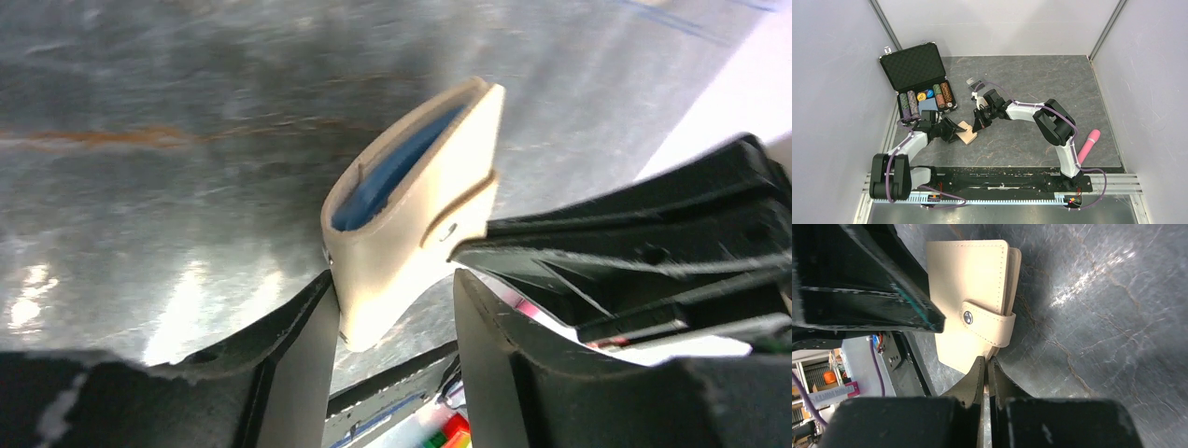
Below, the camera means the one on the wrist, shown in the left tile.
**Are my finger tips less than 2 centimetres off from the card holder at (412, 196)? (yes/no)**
No

